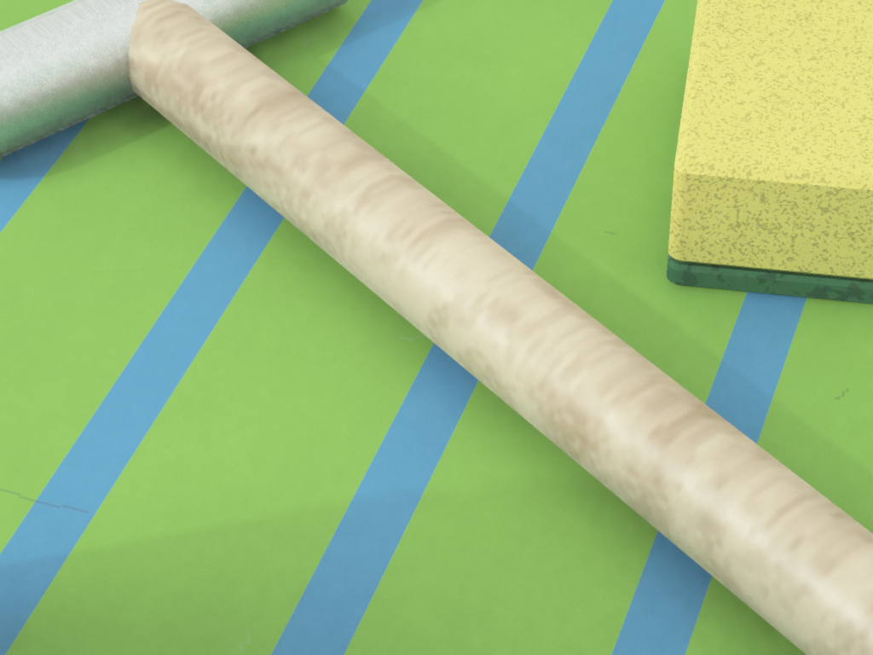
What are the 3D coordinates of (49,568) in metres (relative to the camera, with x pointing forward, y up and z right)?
(0.414, -0.046, -0.075)

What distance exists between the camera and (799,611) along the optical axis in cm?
38.1

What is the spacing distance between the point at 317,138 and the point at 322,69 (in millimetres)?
67

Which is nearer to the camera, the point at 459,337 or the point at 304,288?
the point at 459,337

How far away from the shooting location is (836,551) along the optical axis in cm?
38.0

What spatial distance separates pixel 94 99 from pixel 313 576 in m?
0.153

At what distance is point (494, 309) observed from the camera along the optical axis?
1.418ft

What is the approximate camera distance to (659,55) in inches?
21.18

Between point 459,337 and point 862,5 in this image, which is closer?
point 459,337

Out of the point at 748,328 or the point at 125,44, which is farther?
the point at 125,44

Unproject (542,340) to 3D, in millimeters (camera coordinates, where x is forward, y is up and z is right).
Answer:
(424, -3, 21)

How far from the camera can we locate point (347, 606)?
406mm

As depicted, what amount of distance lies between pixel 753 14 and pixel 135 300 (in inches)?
6.08

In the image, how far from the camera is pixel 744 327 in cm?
46.2

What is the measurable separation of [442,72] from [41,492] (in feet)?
0.537

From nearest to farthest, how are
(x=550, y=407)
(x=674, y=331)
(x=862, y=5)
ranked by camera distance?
(x=550, y=407) → (x=674, y=331) → (x=862, y=5)

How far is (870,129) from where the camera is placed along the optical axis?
45.8 centimetres

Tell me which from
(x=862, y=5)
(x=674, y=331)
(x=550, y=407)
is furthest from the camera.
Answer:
(x=862, y=5)

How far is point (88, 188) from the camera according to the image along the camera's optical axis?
0.502 m

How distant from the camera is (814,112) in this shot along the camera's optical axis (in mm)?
463

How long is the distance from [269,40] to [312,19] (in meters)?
0.014

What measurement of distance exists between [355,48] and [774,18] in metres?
0.111

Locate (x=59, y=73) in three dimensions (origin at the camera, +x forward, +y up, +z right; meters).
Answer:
(0.501, 0.059, -0.088)
